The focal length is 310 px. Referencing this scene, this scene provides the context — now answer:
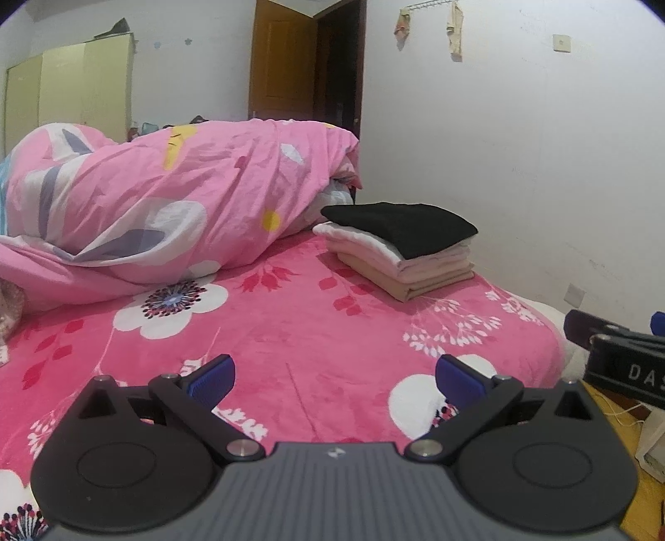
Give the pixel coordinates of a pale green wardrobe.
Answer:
[71, 92]

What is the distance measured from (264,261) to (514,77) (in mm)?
1384

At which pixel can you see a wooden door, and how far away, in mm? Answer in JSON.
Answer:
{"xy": [283, 58], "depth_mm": 2120}

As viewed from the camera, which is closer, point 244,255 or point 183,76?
point 244,255

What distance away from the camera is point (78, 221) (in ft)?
1.468

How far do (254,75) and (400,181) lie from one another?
1.457 meters

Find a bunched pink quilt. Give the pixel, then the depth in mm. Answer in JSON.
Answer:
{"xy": [166, 196], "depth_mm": 543}

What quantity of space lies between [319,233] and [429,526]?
701 mm

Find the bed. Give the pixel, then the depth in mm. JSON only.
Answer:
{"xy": [291, 325], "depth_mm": 526}

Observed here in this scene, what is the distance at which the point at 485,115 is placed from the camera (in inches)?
48.65

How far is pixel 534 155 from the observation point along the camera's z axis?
1.086 m

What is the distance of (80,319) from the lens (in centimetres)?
48.1

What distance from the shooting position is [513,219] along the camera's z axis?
4.192 feet

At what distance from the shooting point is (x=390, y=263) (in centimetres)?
56.9

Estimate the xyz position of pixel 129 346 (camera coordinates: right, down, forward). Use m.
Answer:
(-0.349, 0.105, 0.441)

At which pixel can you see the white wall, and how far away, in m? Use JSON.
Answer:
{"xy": [520, 167], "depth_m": 1.169}

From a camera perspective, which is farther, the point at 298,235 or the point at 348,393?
the point at 298,235

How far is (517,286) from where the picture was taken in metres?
1.335

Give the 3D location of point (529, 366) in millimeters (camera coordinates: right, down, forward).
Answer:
(338, 141, 445)

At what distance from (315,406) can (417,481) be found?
0.339 metres

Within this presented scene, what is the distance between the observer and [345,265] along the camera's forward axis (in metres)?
0.758
